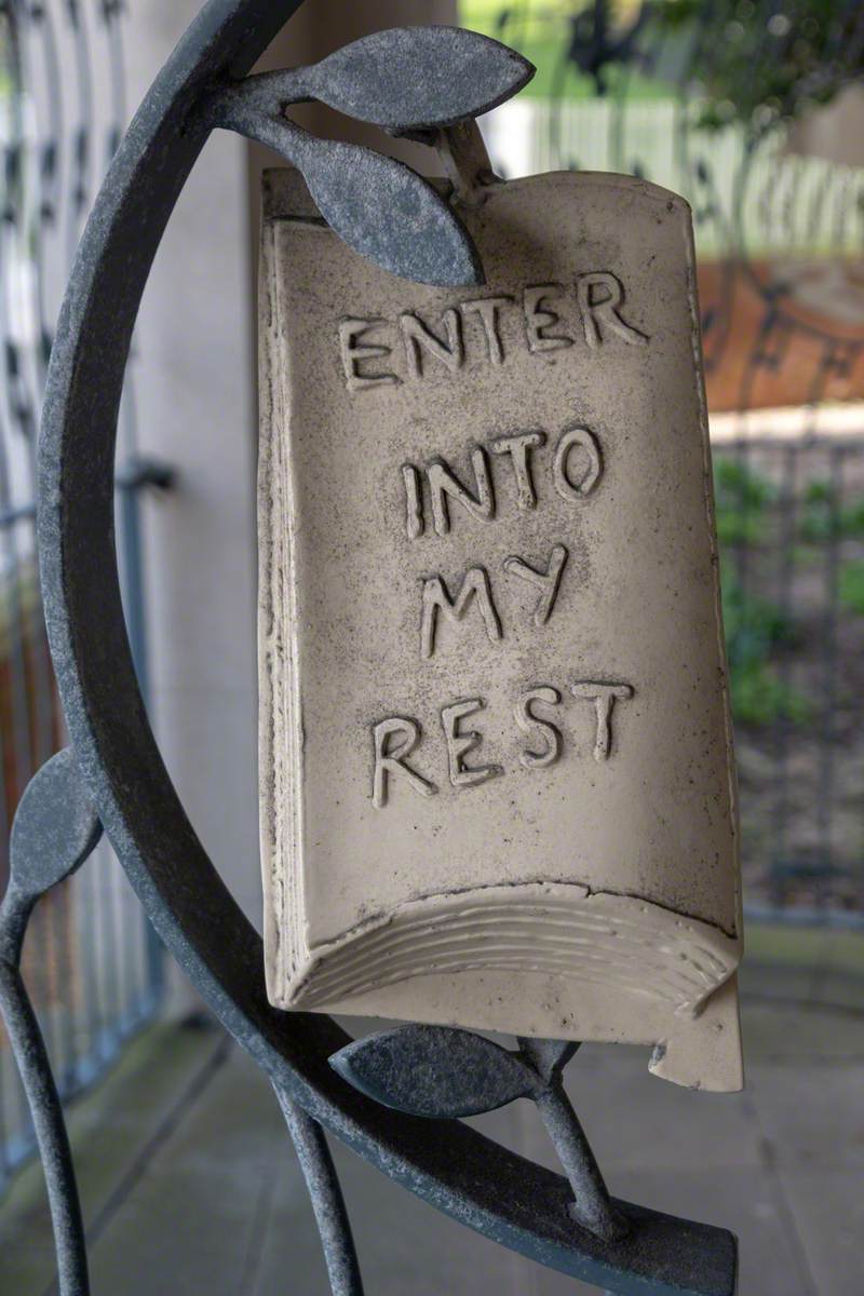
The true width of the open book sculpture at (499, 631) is 123 millimetres.
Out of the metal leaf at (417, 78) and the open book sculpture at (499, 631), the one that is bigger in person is the open book sculpture.
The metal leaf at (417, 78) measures 26 millimetres across.
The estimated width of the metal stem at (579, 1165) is 9 millimetres.
